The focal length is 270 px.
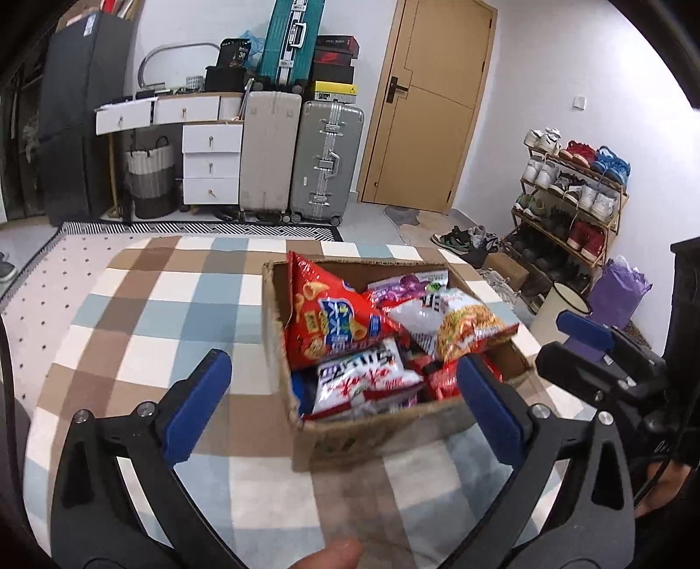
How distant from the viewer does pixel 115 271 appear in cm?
31.7

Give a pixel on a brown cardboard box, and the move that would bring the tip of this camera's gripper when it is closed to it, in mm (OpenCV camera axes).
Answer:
(376,433), offset (21, 62, 13)

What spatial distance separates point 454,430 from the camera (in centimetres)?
20.6

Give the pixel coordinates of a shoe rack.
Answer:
(569, 197)

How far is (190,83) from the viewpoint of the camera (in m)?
1.161

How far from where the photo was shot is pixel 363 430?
0.437ft

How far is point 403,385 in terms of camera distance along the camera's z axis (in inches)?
6.38

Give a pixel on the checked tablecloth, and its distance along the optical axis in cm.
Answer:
(145,315), 27.2 cm

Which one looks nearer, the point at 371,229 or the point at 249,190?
the point at 249,190

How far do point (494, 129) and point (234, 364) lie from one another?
8.742ft

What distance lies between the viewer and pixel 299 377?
17.9 cm

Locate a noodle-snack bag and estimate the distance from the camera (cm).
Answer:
(470,326), 18.4 cm

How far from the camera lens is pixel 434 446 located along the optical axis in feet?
0.690

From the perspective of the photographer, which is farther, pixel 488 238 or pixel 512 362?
pixel 488 238

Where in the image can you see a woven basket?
(151, 180)

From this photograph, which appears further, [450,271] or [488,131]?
[488,131]

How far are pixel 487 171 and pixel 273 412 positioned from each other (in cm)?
257.8

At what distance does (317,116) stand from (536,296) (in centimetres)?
163.6

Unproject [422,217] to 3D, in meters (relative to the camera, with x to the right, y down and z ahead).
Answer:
(0.702, -0.518, 2.285)

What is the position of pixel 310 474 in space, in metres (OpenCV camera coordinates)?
(-0.027, 0.163, 0.176)

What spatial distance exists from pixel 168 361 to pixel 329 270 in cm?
19.9

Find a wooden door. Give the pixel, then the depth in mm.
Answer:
[429, 110], 1902 mm

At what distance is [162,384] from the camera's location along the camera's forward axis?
0.685 feet
